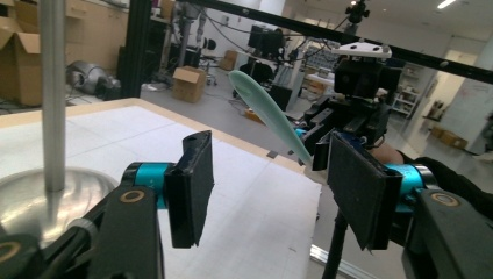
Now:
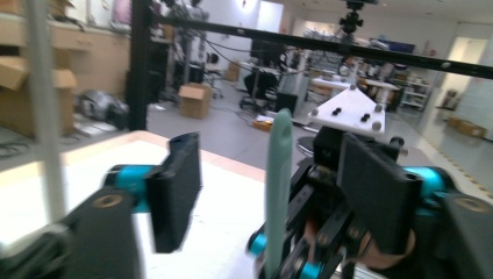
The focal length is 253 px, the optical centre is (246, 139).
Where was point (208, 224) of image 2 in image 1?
hidden
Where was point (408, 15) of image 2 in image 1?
[406, 23]
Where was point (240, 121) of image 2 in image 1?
[232, 109]
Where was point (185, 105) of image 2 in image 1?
[178, 87]
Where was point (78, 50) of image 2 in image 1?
[71, 18]
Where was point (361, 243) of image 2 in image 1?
hidden
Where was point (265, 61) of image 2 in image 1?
[263, 52]
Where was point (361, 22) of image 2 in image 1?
[367, 13]
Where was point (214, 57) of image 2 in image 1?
[212, 43]
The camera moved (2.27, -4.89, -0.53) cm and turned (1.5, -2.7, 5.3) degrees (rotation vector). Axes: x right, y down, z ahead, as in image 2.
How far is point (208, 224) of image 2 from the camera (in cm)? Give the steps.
In image 1: hidden, so can't triangulate
Estimated depth ≈ 41.3 cm
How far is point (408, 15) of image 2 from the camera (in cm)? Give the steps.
In image 1: (406, 23)
Lens distortion: small
With the camera's turn undone = (406, 23) rotated by (-1.5, 2.7, -5.3) degrees = (410, 13)
Disparity in x = 410 - 408 = 2 px, too small to triangulate
Estimated depth ≈ 427.1 cm
